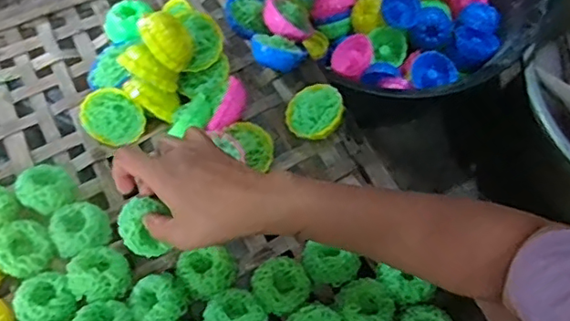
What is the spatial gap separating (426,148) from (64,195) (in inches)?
20.28

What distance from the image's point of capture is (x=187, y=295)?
1.691 feet

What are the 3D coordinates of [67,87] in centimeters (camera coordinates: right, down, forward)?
(-23.5, -7.8, 64.8)

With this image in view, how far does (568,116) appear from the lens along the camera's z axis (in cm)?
76.5

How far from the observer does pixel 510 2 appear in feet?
2.71

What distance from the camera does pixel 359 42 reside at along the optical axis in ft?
2.68

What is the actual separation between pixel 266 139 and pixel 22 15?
1.096 ft

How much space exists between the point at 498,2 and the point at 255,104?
435 millimetres

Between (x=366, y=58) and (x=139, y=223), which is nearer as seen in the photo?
(x=139, y=223)

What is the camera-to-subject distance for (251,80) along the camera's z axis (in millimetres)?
661

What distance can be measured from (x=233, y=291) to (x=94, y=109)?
234 mm

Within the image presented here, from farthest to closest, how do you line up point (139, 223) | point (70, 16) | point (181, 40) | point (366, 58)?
1. point (366, 58)
2. point (70, 16)
3. point (181, 40)
4. point (139, 223)

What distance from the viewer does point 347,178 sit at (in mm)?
599

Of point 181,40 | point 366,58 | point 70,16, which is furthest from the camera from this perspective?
point 366,58

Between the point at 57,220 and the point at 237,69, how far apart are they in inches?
9.90

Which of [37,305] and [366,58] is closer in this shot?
[37,305]

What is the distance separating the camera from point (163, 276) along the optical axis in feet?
1.70

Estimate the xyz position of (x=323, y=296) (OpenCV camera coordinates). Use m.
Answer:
(0.037, 0.127, 0.527)

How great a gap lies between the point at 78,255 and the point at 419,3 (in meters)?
0.57

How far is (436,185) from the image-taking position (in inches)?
33.22

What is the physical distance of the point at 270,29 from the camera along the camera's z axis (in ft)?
2.13

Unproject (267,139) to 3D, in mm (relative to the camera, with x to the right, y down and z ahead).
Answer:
(-16, -19, 583)
